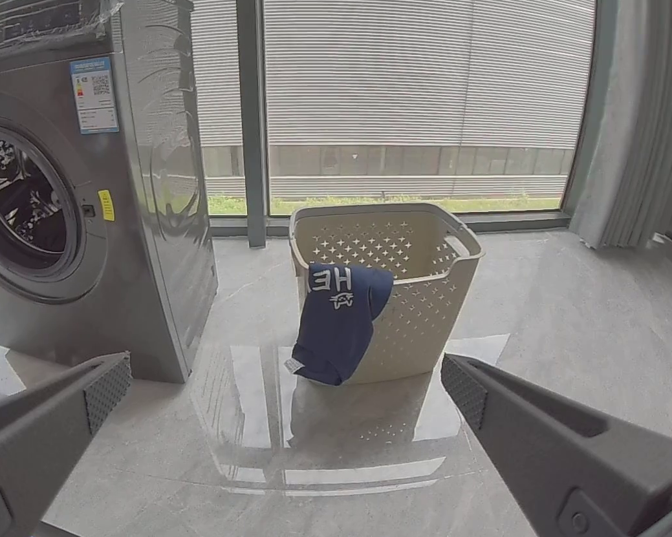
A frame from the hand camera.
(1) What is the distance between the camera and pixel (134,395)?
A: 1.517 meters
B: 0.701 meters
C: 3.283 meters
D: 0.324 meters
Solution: B: 0.701 meters
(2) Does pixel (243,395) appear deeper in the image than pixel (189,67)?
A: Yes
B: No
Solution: A: Yes
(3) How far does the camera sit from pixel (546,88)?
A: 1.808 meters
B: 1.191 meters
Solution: B: 1.191 meters
